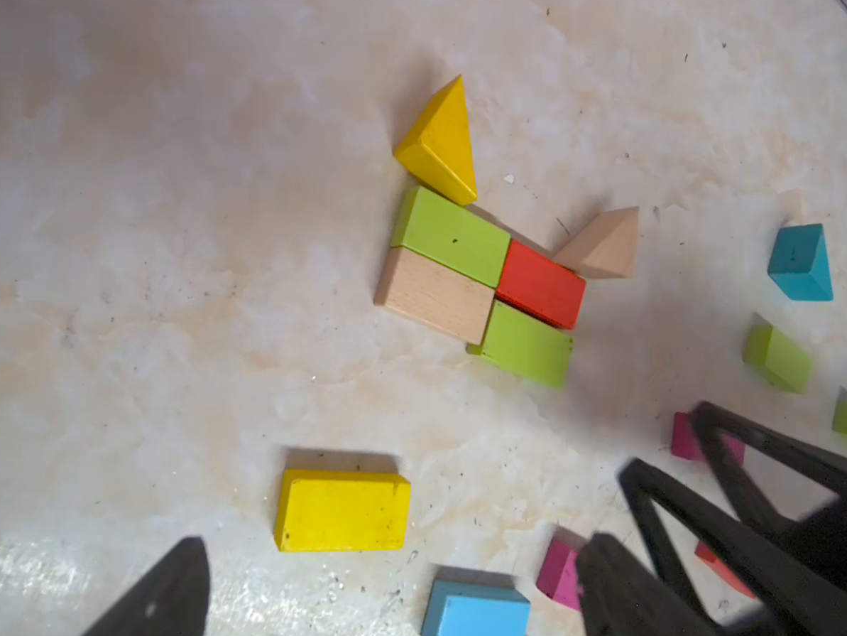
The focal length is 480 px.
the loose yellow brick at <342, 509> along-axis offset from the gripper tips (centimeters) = 9.1
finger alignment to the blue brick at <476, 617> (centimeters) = 4.2 to the right and 16.7 down
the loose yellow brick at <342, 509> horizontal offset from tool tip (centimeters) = 2.4 to the left
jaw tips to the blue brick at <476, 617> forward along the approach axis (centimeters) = 8.9
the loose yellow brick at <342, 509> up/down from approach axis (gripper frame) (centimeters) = 9.4 down
